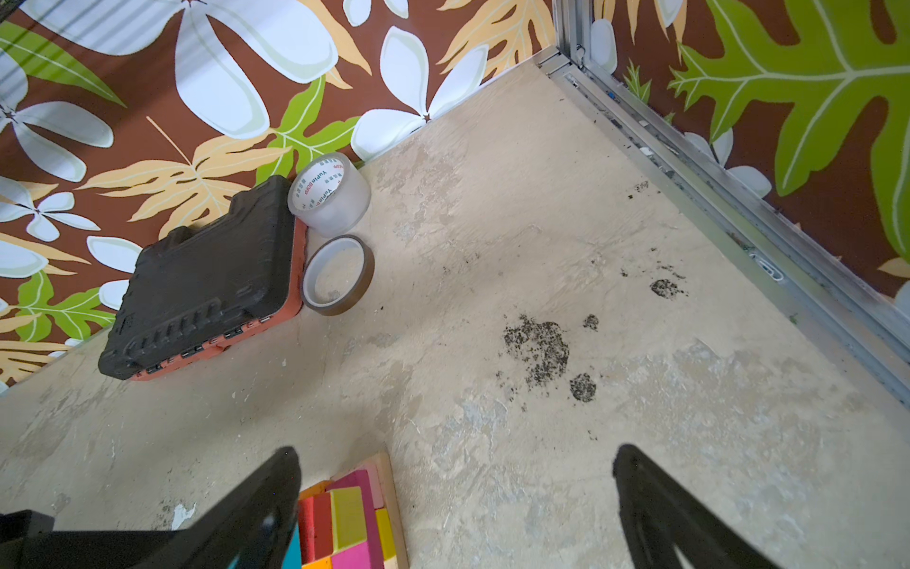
<question>From where this photo was taken, how far away is the black tool case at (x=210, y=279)?
A) 374mm
B) 660mm</question>
<answer>A</answer>
<question>I need to line up with the black tool case. How far sideways?
A) 282mm to the right
B) 282mm to the left</question>
<answer>B</answer>
